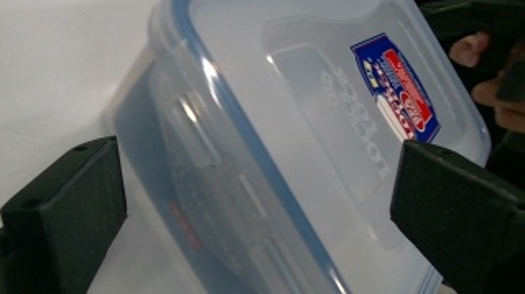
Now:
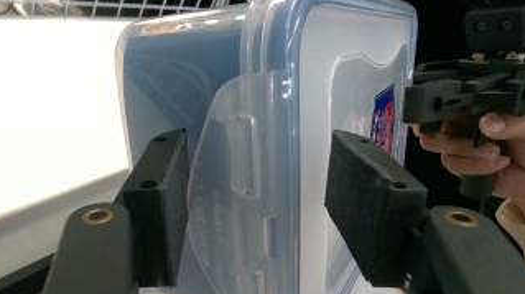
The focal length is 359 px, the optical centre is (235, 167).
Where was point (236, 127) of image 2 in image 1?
moved
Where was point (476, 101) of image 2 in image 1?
moved
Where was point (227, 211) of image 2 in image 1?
moved
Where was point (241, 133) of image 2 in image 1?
moved
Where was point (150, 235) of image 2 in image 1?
on the gripper
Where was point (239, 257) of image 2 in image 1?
moved
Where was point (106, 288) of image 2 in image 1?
on the gripper
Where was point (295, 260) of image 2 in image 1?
moved
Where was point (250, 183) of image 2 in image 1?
moved
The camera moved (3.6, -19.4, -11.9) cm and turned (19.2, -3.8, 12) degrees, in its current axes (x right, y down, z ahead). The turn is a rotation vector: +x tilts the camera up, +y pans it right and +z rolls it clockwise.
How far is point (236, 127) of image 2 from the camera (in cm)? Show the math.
In image 1: it moved, so can't triangulate
Depth ≈ 10.9 cm
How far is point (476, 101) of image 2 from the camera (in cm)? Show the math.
In image 1: it moved, so can't triangulate
Depth ≈ 22.7 cm
